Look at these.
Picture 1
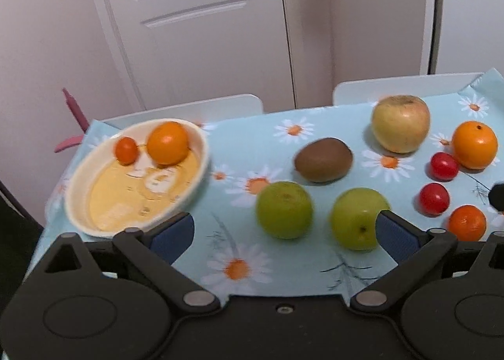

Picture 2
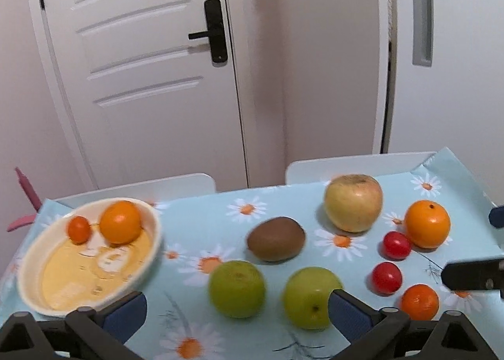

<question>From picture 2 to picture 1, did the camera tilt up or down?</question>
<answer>Down.</answer>
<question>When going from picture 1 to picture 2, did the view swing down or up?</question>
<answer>Up.</answer>
